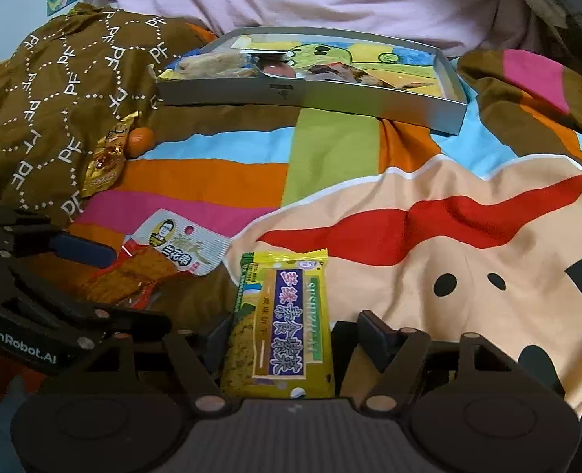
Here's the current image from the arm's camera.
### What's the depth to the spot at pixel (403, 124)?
Depth: 25.3cm.

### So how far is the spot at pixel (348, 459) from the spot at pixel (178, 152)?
They're about 27.5cm apart.

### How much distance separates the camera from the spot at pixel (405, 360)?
Looks like 7.4cm.

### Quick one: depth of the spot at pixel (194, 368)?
About 6.9cm.

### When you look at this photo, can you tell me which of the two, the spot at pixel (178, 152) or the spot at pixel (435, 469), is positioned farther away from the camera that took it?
The more distant is the spot at pixel (178, 152).

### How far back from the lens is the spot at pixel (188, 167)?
I'd estimate 24.2cm.

